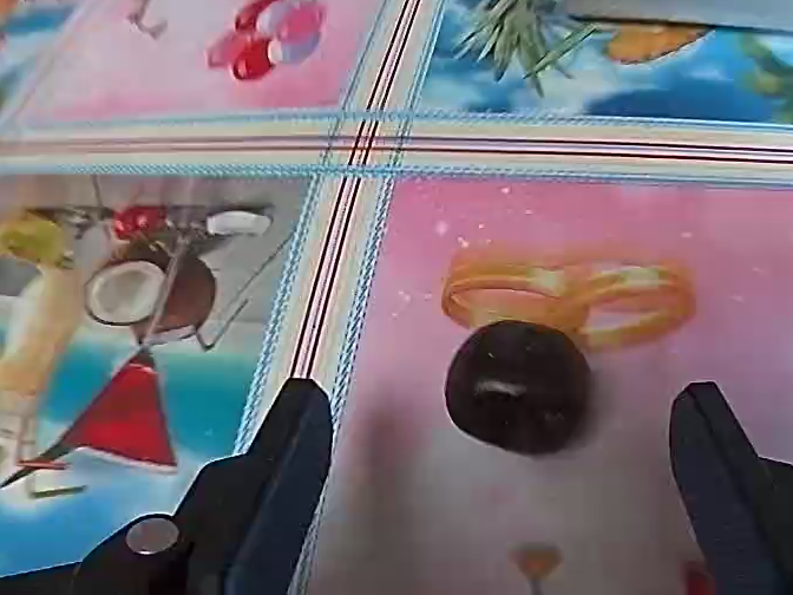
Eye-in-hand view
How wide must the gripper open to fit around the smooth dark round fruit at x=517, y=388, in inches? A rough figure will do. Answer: 1 inch
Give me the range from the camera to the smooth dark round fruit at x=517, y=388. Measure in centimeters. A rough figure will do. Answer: 12 centimeters
